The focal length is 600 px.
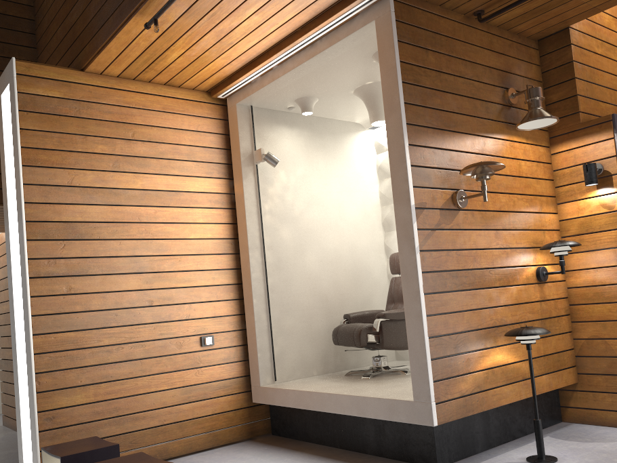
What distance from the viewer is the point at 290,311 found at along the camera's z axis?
17.5 feet

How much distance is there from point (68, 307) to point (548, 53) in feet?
13.8

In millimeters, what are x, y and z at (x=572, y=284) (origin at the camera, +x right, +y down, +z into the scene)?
(2067, 414, 4689)

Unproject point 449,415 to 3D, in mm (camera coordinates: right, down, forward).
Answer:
(872, 1136, 3660)

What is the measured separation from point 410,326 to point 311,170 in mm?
2414

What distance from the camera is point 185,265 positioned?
4.97m

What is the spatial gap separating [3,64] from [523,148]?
14.9ft

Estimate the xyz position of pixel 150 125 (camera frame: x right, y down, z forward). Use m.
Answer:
(-1.29, -0.87, 4.97)

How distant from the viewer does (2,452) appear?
18.1ft

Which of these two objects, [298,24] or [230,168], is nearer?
[298,24]

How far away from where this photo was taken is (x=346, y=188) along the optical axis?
5.98 metres

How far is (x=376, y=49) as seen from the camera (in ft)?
14.6

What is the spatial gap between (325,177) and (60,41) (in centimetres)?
258

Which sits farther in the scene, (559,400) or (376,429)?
(559,400)

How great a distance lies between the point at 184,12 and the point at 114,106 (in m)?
1.20

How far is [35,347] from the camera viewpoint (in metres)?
4.15

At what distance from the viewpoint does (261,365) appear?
506 centimetres

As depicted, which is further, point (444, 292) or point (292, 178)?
point (292, 178)

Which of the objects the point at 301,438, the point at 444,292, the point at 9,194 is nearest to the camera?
the point at 444,292

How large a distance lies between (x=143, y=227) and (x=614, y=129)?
12.0 feet

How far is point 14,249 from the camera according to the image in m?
4.45

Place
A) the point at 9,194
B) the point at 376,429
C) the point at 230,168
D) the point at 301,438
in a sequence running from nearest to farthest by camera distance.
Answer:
the point at 376,429
the point at 9,194
the point at 301,438
the point at 230,168

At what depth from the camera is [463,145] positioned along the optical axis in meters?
4.14
